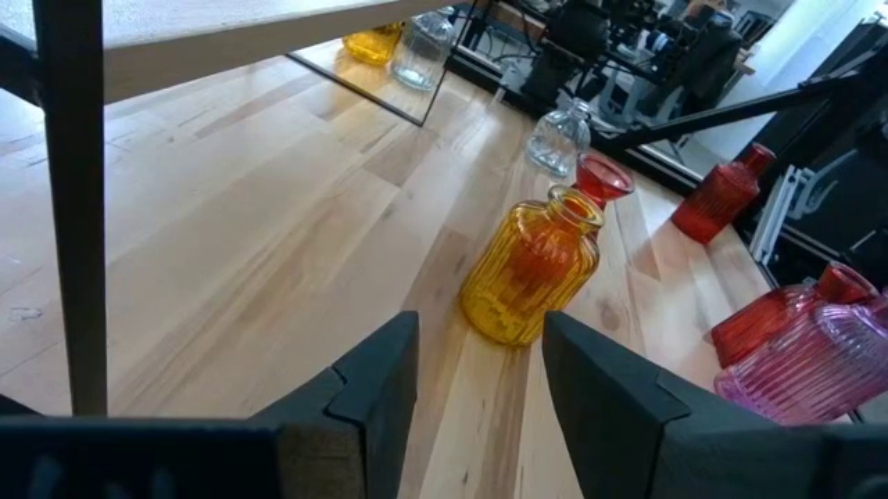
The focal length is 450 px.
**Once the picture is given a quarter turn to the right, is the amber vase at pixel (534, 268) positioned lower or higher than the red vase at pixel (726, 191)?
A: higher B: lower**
A: higher

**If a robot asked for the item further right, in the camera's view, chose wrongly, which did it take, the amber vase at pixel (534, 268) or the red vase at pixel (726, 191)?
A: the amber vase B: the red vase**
A: the amber vase

